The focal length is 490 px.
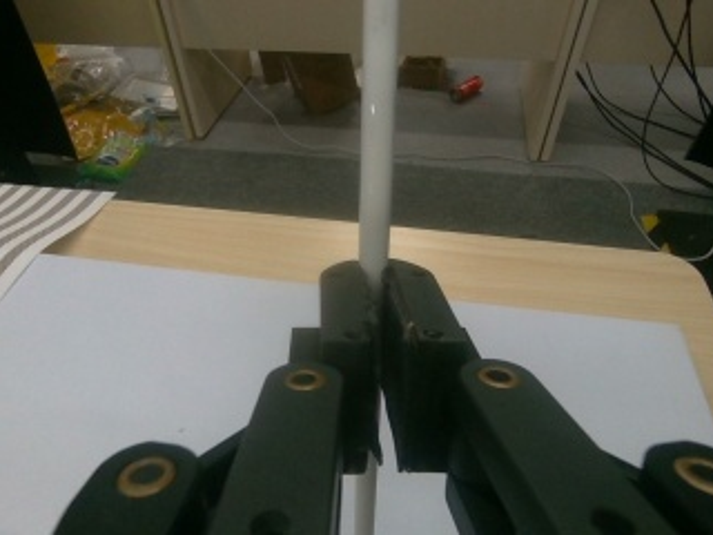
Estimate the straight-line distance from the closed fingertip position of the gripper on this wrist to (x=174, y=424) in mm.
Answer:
204

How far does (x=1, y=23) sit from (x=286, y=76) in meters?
1.130

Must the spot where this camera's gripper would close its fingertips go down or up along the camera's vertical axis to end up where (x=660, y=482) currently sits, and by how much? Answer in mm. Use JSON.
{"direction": "down", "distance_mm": 17}

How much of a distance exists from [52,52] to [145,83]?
565mm

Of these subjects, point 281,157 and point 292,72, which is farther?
point 292,72

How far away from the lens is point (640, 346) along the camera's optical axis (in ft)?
0.990

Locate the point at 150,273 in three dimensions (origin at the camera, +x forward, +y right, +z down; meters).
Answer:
(0.351, -0.154, 0.004)

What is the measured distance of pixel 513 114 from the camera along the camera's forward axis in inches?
72.69

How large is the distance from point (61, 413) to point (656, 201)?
5.308 ft

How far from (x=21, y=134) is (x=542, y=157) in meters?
1.604

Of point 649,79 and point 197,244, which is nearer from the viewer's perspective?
point 197,244

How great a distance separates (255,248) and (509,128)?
62.77 inches

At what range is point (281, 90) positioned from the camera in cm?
202.5

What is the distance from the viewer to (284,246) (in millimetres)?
400

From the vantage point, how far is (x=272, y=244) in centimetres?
40.3

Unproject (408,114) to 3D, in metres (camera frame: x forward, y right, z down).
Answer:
(1.860, 0.196, -0.581)

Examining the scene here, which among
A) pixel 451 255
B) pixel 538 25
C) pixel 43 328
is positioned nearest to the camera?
pixel 43 328

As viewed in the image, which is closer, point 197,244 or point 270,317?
point 270,317

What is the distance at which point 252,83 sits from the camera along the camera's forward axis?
2.067m

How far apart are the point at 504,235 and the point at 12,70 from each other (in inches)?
54.39

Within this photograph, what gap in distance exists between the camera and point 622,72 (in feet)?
6.758

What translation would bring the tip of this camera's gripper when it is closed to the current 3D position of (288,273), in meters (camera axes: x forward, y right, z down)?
(0.266, -0.056, -0.002)

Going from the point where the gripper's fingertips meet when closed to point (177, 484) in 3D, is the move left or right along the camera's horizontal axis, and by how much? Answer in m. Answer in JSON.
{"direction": "left", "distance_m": 0.021}

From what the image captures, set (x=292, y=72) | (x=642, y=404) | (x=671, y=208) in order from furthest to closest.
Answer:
1. (x=292, y=72)
2. (x=671, y=208)
3. (x=642, y=404)

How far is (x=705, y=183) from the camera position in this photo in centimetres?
151.3

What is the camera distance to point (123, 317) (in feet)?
1.055

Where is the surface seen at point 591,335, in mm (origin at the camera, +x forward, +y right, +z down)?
(308, 145, 42)
